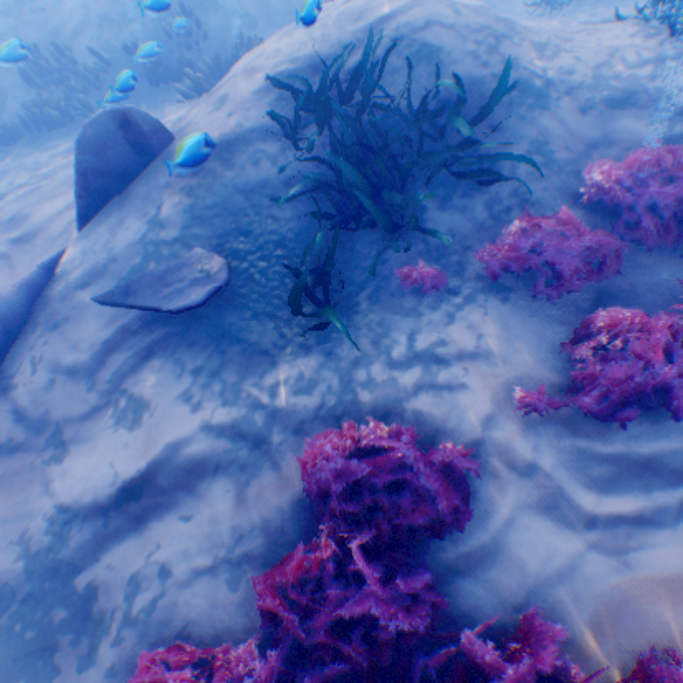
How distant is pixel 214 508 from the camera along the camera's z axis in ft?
15.4

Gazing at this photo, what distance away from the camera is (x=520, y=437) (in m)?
4.47

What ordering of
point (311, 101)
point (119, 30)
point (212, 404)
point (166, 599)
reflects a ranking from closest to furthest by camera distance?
point (166, 599), point (212, 404), point (311, 101), point (119, 30)

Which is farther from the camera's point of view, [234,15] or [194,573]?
[234,15]

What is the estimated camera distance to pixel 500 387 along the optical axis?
4.75m

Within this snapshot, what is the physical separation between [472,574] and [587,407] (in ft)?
5.35

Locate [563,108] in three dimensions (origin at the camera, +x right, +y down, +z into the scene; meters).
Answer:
(2.76, -2.92, 6.50)

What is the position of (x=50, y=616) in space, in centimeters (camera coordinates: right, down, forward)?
(-250, 235, 464)

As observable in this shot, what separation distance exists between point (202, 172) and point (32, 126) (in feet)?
28.9

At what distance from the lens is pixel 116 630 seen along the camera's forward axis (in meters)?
4.47

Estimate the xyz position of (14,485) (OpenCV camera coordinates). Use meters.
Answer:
(-3.29, 1.43, 5.35)

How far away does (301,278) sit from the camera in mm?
4901

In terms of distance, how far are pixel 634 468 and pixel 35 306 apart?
6715mm

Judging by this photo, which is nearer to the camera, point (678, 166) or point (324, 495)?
point (324, 495)

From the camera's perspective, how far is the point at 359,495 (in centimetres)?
443

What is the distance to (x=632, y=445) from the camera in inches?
171

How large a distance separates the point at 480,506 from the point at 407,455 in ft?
2.36

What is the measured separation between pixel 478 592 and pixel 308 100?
5.61m

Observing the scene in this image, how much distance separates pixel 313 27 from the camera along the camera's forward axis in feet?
24.6

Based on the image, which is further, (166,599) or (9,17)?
(9,17)

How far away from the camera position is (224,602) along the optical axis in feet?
14.3

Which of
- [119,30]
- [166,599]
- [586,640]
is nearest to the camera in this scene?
[586,640]

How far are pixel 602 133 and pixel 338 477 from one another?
5.24 meters
